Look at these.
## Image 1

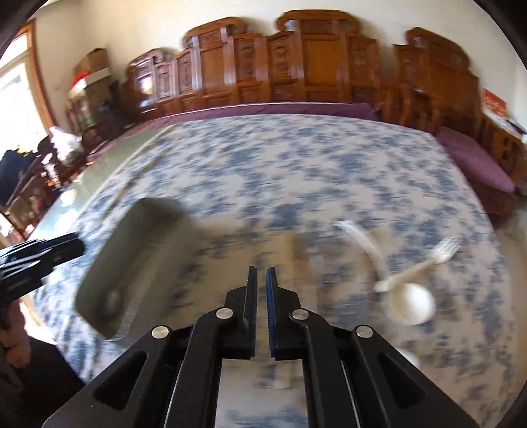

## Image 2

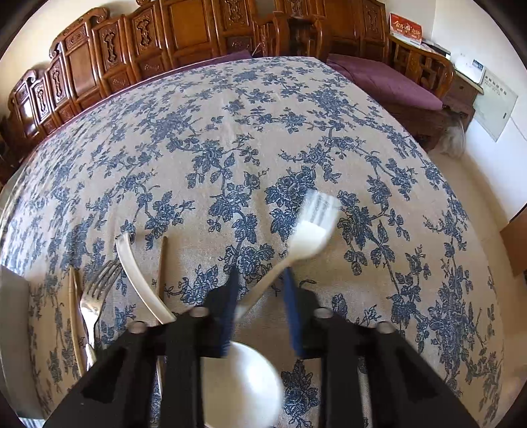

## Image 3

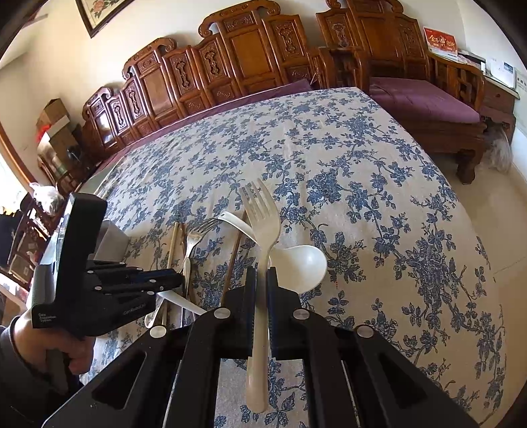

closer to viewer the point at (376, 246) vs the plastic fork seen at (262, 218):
The plastic fork seen at (262, 218)
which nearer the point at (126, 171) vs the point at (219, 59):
The point at (126, 171)
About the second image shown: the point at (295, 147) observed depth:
196 millimetres
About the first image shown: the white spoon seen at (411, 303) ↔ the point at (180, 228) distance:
288 millimetres
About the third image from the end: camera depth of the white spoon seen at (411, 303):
173 millimetres
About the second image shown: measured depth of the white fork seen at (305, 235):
141 millimetres
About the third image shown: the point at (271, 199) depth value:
174 millimetres
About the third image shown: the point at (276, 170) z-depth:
324 millimetres
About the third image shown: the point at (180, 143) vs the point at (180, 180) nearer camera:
The point at (180, 180)
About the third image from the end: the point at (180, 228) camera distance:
237 millimetres
